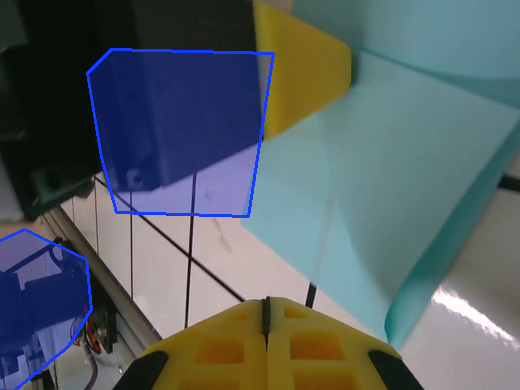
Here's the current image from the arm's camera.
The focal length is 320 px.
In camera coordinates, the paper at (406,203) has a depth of 108 millimetres.
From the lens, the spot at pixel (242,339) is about 69 millimetres away.
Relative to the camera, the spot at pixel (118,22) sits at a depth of 84 millimetres.
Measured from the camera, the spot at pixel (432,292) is 106 millimetres away.
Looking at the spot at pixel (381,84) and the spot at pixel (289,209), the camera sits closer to the spot at pixel (381,84).
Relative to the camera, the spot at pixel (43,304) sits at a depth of 378 millimetres.
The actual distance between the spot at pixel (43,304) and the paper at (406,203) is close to 427 millimetres.
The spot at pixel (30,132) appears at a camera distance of 75 millimetres.
